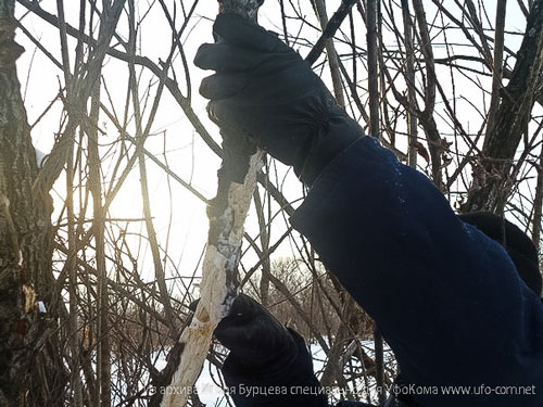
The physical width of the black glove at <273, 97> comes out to 11 cm.
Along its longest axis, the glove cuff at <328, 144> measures 9 cm.
